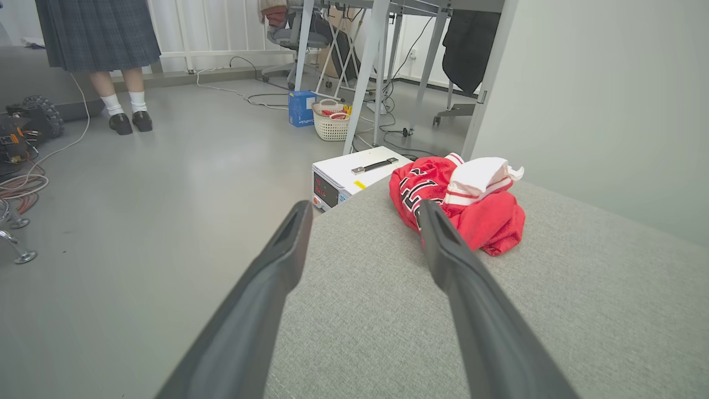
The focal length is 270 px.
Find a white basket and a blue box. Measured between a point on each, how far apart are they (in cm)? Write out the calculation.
White basket: at (330, 128), depth ~ 148.4 cm
Blue box: at (301, 98), depth ~ 159.4 cm
Difference across the image ~ 27.1 cm
Depth difference = 159.4 - 148.4 = 11.0 cm
Straight-line distance = sqrt(difference across the image**2 + depth difference**2) = sqrt(27.1**2 + 11.0**2) = 29.2 cm
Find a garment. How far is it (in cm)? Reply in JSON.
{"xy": [99, 34], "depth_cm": 107.1}
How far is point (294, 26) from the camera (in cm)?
205.3
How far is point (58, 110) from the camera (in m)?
1.427
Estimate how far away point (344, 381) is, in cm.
20.6
